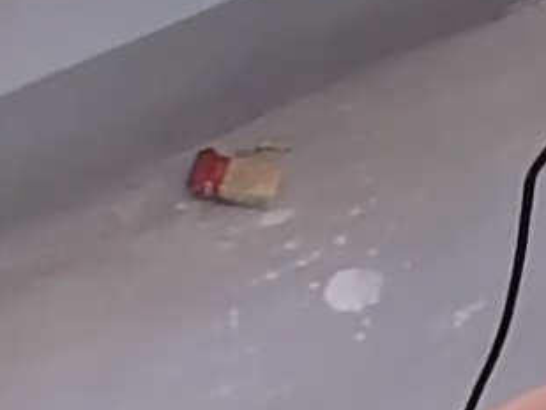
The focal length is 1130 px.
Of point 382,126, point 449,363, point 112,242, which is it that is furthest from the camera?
point 382,126

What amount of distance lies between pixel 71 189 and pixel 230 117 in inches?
8.03

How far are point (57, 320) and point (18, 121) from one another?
0.672 ft

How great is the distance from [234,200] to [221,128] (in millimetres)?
112

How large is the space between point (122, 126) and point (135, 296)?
19.5cm

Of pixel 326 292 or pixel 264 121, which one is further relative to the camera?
pixel 264 121

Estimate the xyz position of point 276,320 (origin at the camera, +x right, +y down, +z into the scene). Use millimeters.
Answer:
(3, 112, 1098)

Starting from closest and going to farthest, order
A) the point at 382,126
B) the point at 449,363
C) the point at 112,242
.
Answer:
the point at 449,363
the point at 112,242
the point at 382,126

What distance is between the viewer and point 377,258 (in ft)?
3.783

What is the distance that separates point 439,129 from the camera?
1.308 m

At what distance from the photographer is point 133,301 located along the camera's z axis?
111.7 centimetres

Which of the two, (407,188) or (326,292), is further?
(407,188)

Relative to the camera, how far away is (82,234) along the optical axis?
1.191 m

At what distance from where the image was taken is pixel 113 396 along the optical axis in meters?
1.028

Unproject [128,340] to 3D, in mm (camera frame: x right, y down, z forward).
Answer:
(-138, 128, 1071)

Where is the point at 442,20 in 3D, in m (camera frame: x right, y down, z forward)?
(0.211, -0.230, 1.408)

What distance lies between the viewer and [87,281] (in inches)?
45.87

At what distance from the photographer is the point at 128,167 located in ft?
4.076

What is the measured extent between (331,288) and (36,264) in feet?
1.027

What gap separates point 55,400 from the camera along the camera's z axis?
1.011m

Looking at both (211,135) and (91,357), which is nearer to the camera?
(91,357)

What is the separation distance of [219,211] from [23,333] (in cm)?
24.1

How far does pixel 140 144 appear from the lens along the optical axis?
1229mm
